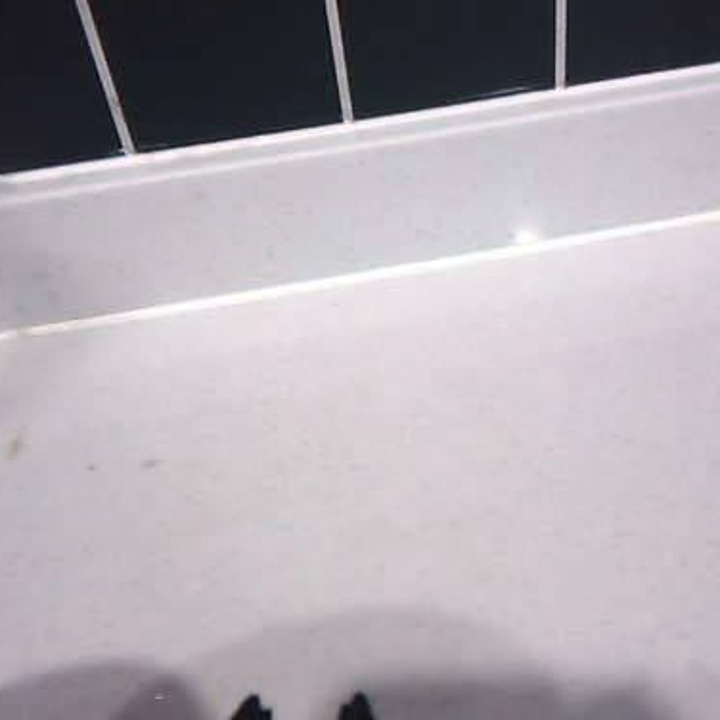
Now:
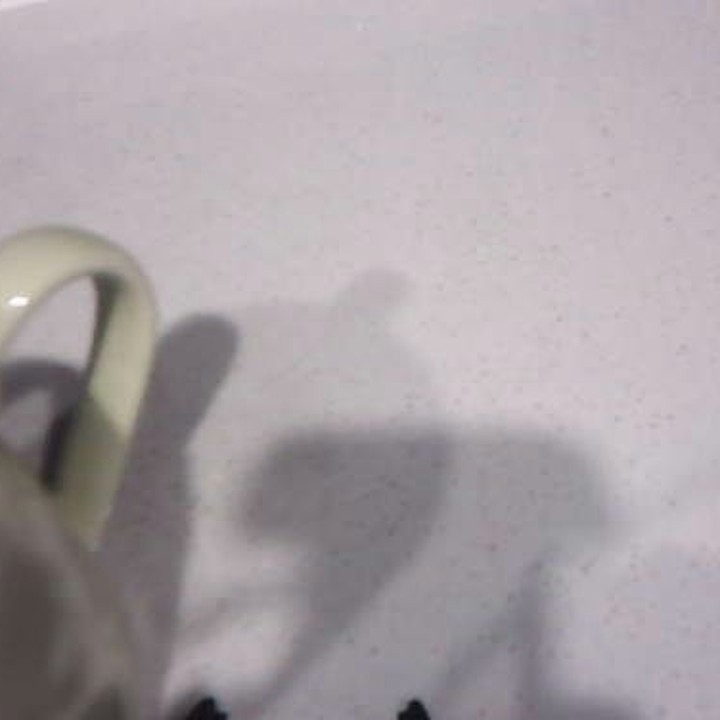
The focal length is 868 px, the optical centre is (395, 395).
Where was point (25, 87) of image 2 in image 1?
[205, 387]
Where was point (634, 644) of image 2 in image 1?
out of view
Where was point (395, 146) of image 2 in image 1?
[586, 467]
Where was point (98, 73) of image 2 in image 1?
[277, 376]
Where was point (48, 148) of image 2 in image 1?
[222, 451]
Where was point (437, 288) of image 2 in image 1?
[651, 643]
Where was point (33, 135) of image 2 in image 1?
[208, 436]
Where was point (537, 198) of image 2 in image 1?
out of view
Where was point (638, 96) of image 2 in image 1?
out of view
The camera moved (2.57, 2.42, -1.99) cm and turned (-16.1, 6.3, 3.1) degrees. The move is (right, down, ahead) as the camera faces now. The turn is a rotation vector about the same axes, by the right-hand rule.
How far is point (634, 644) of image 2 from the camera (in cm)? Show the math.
Same point in image 1: out of view, so can't triangulate
Estimated depth ≈ 17.7 cm
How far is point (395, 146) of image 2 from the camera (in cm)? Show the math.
Same point in image 1: (586, 467)
Lens distortion: small
Without the rotation = (586, 467) rotated by (16.1, -6.3, -3.1) degrees = (487, 213)
Disparity in x = 487 − 395 = 92 px
Pixels from centre = 487 − 395 = 92 px
Depth = (focal length × move right − pixels from centre × move ahead) ÷ disparity = (868 × 2.57 − 92 × (-1.99)) ÷ 92 = (2230.76 − (-183.08)) ÷ 92 = 2413.84 ÷ 92 = 26.2 cm
